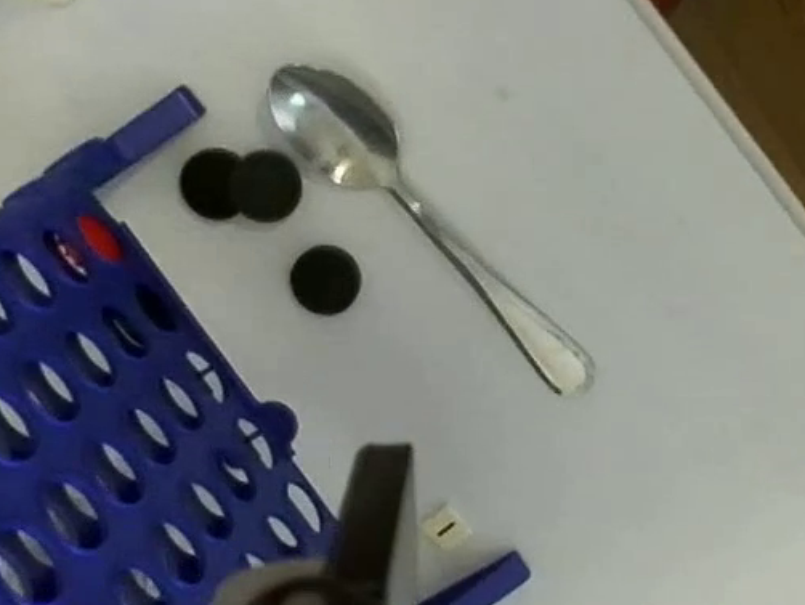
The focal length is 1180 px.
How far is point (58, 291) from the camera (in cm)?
41.7
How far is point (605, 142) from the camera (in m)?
0.505
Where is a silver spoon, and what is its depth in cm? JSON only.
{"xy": [334, 121], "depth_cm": 49.6}
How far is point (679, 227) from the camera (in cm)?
51.3
